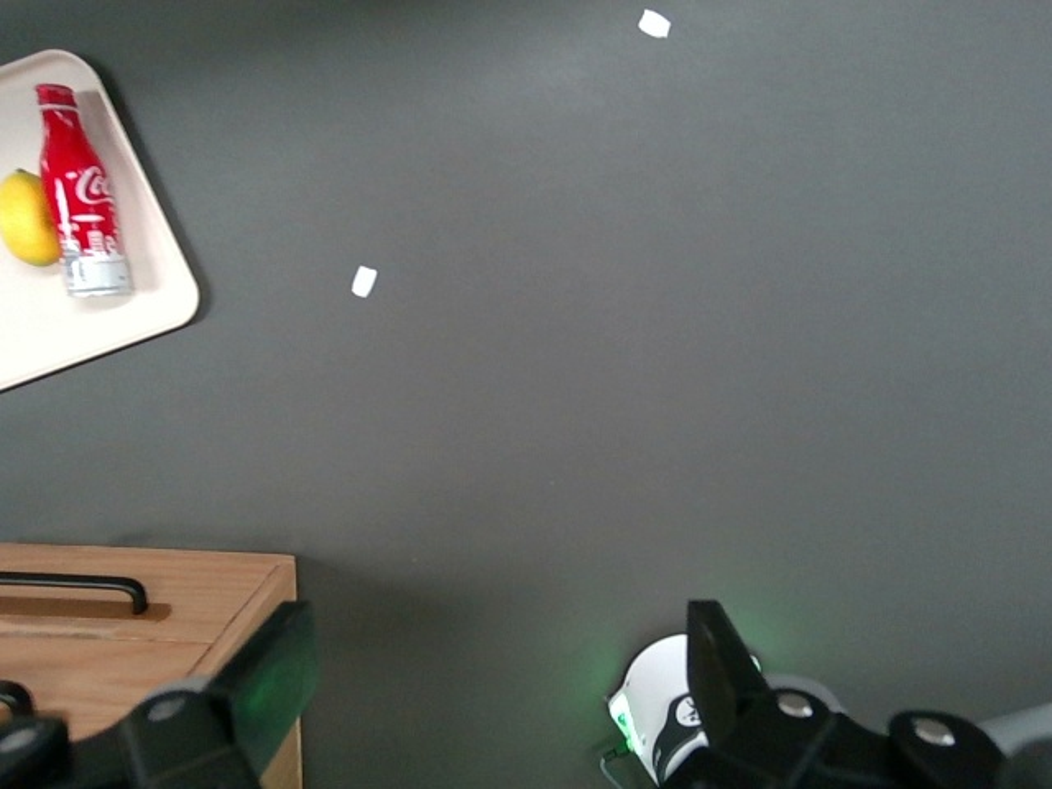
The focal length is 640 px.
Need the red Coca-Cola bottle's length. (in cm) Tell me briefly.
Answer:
close to 18.9cm
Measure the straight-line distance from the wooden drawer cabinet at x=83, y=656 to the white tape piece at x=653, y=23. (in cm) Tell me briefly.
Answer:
Just about 76.8cm.
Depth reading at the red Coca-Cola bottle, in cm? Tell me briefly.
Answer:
Roughly 57.7cm from the viewpoint.
